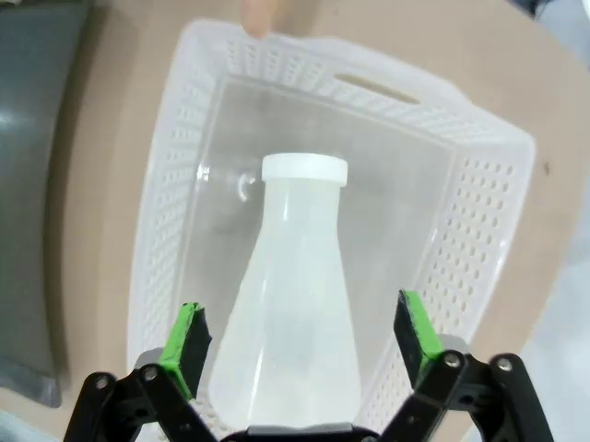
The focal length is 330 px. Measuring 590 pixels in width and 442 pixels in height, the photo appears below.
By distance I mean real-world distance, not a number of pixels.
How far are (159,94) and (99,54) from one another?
0.063 metres

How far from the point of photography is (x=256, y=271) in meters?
0.185

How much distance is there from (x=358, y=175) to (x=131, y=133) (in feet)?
0.548

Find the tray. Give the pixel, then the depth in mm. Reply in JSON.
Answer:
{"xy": [36, 183], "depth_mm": 208}

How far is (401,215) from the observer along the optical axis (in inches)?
9.75

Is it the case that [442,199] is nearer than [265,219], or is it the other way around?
[265,219]

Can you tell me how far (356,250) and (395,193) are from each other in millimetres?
52

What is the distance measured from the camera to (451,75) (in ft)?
0.741

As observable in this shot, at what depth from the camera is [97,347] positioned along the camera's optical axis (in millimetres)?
252

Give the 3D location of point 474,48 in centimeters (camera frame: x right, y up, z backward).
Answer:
(14.8, 15.1, -22.2)

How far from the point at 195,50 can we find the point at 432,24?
7.35 inches

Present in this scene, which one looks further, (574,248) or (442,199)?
(574,248)

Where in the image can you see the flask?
(296, 303)

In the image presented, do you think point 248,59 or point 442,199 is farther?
point 442,199

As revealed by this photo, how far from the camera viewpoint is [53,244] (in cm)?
22.5

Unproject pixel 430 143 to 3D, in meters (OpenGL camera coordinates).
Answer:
(0.102, 0.066, -0.236)

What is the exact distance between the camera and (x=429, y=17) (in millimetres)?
213

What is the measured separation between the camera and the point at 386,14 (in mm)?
210

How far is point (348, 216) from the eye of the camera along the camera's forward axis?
0.244 metres
